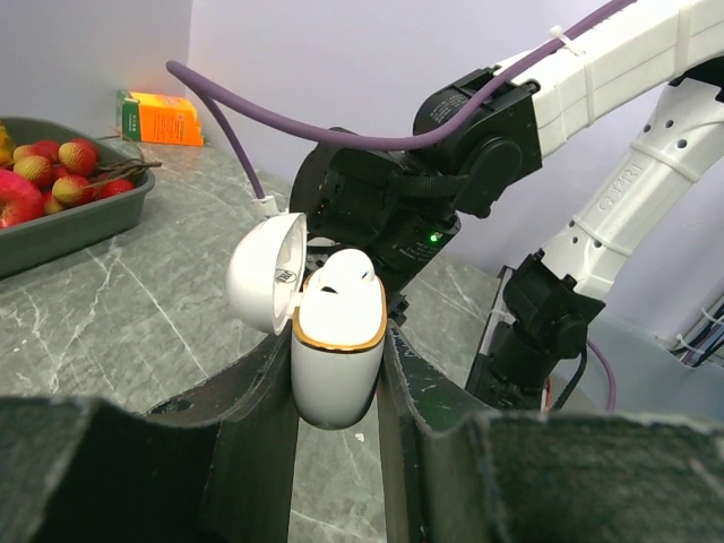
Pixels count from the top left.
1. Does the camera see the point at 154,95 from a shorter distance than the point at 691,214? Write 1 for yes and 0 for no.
0
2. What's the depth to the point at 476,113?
Looks like 27 cm.
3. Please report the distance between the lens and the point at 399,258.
Maybe 33 cm.
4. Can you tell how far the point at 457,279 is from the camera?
About 69 cm.
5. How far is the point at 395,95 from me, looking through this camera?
It's 73 cm away.
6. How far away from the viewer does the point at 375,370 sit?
The point at 375,370 sits about 11 cm away.
